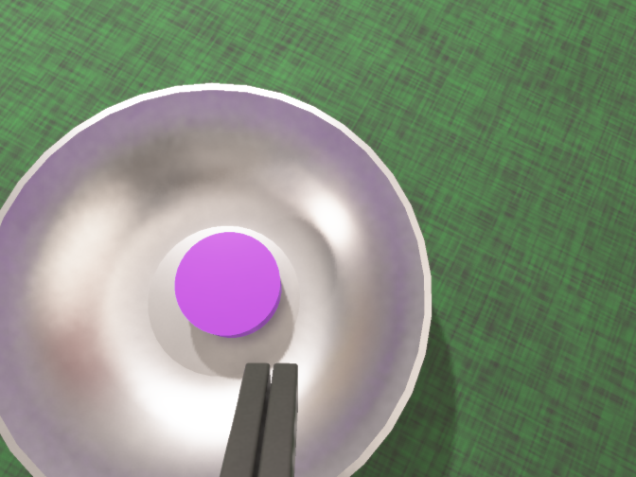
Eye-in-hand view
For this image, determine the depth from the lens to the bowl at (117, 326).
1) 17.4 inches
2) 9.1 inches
2)
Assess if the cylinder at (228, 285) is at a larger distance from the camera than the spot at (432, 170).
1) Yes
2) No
2)
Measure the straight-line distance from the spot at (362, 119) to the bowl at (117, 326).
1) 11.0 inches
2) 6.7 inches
2)
